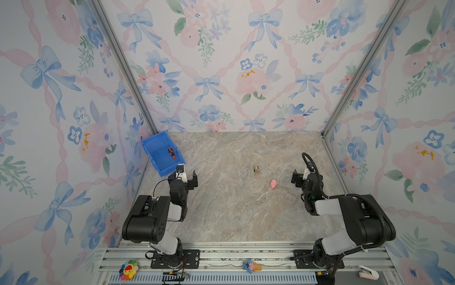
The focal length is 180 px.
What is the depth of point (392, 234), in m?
0.451
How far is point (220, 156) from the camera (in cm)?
110.7
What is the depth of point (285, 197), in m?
0.936
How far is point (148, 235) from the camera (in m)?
0.450
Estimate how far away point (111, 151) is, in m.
0.803
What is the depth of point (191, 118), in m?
1.175
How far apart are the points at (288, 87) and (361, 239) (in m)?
0.806
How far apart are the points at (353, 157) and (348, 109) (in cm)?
28.2
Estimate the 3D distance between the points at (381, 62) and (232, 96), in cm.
72.4
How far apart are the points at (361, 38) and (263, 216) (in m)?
0.940
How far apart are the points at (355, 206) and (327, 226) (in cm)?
42.3
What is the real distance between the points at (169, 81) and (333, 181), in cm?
106.5
